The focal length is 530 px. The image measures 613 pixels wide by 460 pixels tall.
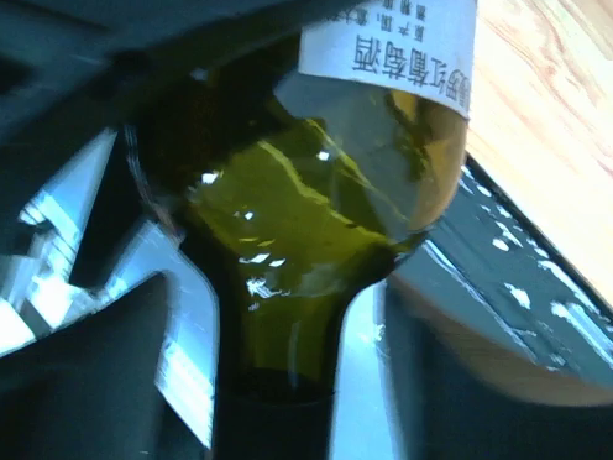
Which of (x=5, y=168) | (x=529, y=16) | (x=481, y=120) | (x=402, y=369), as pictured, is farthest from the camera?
(x=481, y=120)

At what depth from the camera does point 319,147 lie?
3.43 inches

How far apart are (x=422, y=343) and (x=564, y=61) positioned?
28.2 centimetres

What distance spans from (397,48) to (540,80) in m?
0.28

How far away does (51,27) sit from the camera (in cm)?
5.9

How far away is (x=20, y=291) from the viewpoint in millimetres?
844

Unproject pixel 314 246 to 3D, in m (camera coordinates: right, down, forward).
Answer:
(0.001, 0.003, 0.092)

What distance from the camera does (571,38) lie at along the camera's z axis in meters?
0.30

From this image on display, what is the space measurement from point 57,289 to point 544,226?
2.268ft

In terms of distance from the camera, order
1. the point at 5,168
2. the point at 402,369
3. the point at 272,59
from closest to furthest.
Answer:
the point at 5,168 < the point at 272,59 < the point at 402,369

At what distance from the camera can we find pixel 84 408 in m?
0.08

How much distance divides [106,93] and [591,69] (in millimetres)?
316

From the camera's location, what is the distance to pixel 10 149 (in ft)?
0.20

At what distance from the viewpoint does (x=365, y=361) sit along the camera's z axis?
48.5 cm

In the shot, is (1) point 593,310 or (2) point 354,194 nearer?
(2) point 354,194

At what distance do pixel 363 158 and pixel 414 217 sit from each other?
0.02 metres

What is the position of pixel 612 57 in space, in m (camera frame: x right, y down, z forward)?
(0.173, -0.097, 0.298)

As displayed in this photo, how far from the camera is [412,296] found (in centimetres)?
11.9

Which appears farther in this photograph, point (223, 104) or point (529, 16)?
point (529, 16)

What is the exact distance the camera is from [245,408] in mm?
100

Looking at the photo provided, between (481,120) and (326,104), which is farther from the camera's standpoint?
(481,120)

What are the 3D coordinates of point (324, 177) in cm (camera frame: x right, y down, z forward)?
(0.3, -0.9, 8.9)

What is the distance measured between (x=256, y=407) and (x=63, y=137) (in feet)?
0.20
